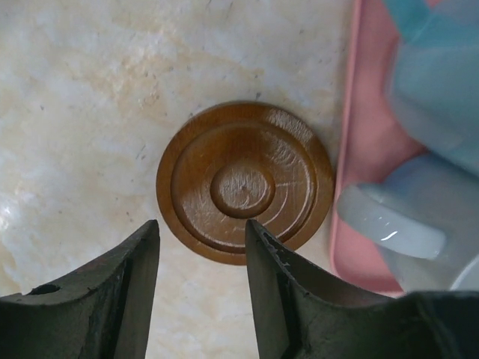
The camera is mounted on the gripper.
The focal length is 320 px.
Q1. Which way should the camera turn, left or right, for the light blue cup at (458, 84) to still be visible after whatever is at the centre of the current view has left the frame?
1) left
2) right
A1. 2

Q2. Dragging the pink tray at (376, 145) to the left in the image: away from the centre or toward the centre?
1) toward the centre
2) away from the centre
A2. 1

